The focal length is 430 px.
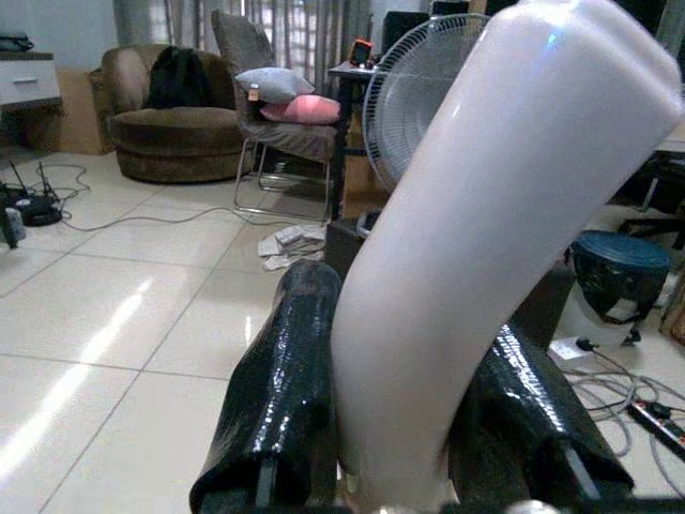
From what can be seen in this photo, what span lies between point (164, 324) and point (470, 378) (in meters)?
1.18

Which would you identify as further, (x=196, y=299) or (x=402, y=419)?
(x=196, y=299)

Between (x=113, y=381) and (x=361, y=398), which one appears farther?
(x=113, y=381)

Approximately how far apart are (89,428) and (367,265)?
980 millimetres

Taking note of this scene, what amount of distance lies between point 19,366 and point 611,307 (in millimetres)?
1413

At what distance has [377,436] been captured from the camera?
0.214ft

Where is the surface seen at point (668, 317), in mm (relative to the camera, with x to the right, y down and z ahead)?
(947, 188, 1252)

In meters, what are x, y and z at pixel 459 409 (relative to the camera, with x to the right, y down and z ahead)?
(0.017, 0.023, 0.064)

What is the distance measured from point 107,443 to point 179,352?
257mm

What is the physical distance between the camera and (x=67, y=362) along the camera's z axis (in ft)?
3.21

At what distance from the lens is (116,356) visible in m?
1.01

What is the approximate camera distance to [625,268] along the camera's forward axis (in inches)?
41.62

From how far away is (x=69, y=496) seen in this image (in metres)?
0.73

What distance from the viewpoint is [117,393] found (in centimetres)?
91.3

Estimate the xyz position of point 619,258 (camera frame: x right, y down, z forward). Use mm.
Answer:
(686, 15, 1069)

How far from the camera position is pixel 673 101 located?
0.210 ft

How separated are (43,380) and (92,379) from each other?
0.10 m

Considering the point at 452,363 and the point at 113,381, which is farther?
the point at 113,381

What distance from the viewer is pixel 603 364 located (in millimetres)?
1110

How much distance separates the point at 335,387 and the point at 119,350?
3.650 feet

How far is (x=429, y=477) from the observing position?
7.0 centimetres
